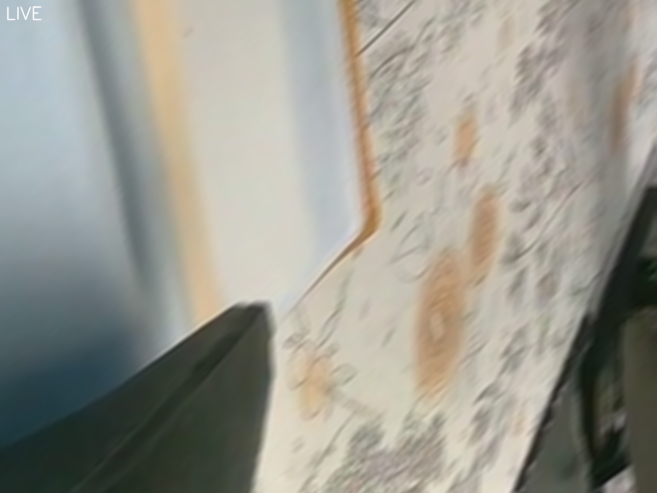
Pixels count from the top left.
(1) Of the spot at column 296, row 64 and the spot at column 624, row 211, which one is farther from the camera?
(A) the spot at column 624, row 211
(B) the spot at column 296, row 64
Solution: A
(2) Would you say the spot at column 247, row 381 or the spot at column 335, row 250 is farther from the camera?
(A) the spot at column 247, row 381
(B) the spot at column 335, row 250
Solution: B
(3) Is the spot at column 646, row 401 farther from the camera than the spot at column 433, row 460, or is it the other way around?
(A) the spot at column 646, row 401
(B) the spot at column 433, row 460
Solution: B
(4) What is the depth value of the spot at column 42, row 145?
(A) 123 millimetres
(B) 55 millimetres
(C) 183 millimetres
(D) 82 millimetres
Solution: A
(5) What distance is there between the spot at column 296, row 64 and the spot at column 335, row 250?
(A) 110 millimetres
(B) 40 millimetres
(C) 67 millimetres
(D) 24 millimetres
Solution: B
